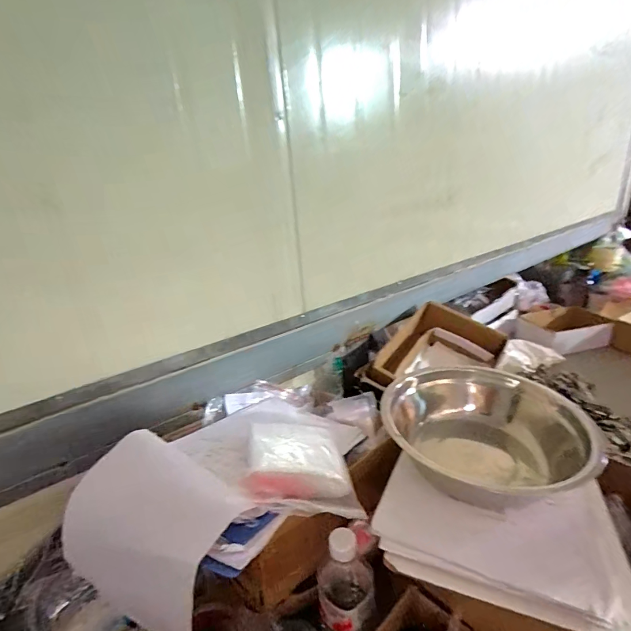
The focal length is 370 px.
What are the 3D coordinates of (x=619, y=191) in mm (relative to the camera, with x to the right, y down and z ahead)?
(1339, -546, 1650)

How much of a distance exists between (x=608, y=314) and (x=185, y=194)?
4.757 ft

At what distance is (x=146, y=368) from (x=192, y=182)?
0.367 m

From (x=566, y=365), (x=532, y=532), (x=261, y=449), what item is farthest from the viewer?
(x=566, y=365)

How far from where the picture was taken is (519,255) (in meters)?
1.216

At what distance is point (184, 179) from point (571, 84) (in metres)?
1.379

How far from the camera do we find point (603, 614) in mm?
322

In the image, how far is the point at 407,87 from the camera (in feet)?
2.537

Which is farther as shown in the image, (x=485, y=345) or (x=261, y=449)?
(x=485, y=345)

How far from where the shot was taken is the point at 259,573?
45.2 cm

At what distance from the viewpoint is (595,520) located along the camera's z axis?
0.415 metres

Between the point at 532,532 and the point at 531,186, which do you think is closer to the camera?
the point at 532,532

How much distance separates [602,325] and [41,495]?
1.500m

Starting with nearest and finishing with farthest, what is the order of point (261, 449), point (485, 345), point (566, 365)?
point (261, 449) < point (485, 345) < point (566, 365)

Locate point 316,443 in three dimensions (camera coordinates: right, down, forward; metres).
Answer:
(0.002, 0.184, 0.541)

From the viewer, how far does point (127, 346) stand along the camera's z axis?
563mm

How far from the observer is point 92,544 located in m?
0.427

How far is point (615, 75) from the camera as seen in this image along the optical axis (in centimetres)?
140.7

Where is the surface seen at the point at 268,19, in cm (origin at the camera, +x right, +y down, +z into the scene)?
(-7.3, -45.9, 58.2)

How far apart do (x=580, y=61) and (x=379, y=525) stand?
64.84 inches

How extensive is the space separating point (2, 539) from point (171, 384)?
0.296 meters

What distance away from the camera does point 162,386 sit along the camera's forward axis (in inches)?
24.09
